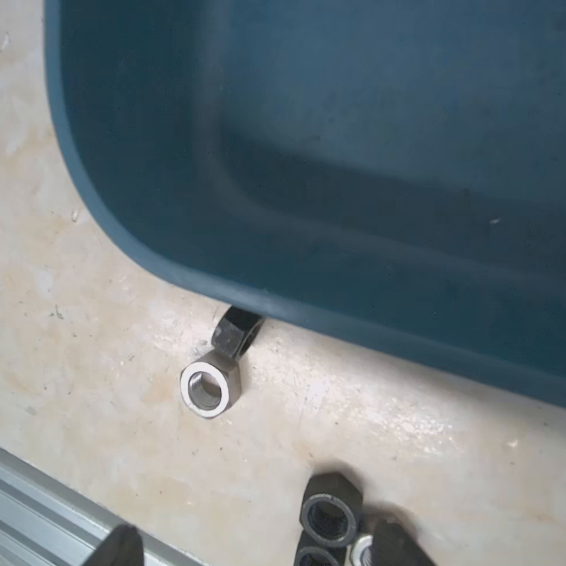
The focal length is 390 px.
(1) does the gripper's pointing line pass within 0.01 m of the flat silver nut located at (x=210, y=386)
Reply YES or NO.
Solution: NO
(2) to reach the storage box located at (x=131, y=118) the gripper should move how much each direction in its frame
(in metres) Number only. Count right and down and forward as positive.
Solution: [-0.040, -0.083, 0.068]
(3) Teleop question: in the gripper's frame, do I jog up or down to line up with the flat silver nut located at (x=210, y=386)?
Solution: down
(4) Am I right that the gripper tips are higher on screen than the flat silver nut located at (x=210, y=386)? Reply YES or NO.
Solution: NO
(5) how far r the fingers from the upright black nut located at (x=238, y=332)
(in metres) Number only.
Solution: 0.070
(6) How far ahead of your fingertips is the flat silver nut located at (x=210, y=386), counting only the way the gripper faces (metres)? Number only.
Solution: 0.083
